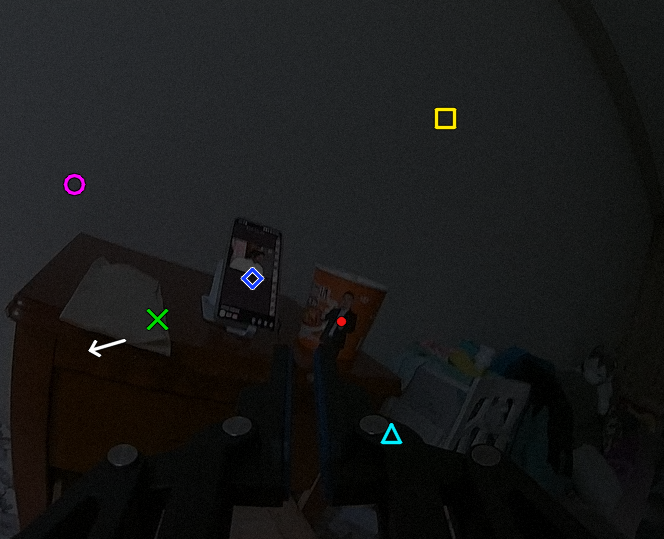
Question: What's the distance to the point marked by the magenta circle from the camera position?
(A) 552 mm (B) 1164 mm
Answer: A

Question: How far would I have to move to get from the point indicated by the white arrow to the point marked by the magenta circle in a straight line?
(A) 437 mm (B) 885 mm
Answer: A

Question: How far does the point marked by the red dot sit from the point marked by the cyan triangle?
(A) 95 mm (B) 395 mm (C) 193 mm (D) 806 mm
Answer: B

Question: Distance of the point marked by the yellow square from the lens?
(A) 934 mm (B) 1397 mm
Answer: A

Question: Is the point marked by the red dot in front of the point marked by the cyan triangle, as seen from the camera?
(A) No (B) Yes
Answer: A

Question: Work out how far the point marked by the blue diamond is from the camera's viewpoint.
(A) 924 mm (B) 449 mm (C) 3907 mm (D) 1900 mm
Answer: B

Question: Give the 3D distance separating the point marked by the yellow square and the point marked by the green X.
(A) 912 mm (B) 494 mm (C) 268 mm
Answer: A

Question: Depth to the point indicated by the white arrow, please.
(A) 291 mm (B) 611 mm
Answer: A

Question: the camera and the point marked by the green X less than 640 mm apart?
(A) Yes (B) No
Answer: A

